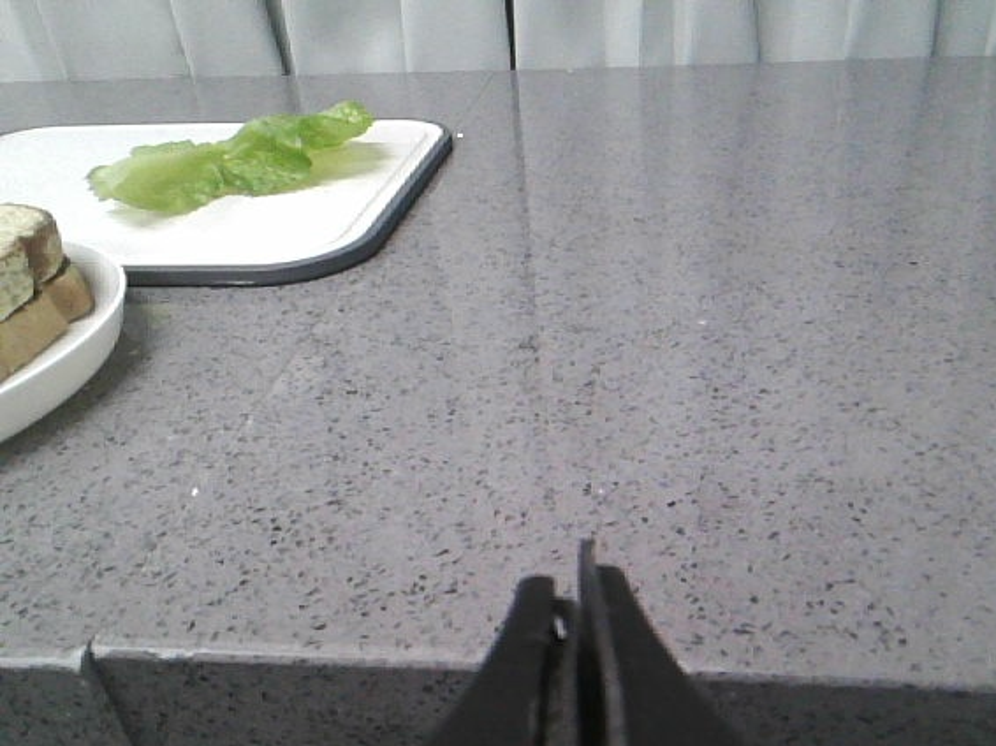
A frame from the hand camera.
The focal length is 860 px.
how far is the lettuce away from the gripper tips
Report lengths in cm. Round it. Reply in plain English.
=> Right now, the lettuce is 40 cm from the gripper tips.
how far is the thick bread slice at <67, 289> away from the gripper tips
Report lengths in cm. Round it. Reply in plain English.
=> Right now, the thick bread slice at <67, 289> is 30 cm from the gripper tips.
